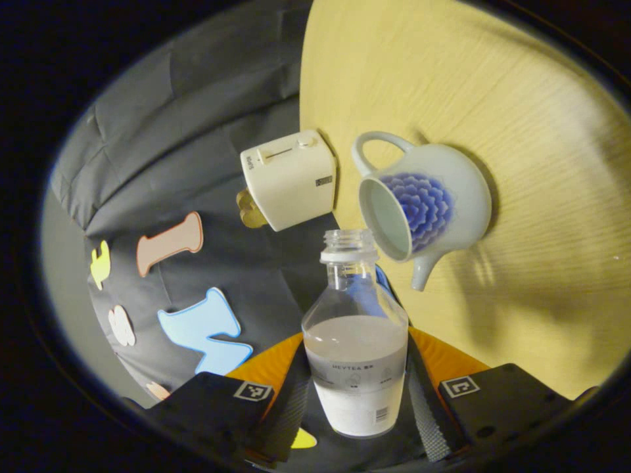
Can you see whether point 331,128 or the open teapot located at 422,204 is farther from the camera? I think point 331,128.
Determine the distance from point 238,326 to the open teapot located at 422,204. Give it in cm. roughly 59.8 cm
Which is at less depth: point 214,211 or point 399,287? Point 399,287 is in front.
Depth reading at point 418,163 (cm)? Estimated at 10.9 cm.
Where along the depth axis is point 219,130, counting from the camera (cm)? Around 44.1 cm.
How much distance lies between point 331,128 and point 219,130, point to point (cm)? 32.5 cm or so.
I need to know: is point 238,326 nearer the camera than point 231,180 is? yes
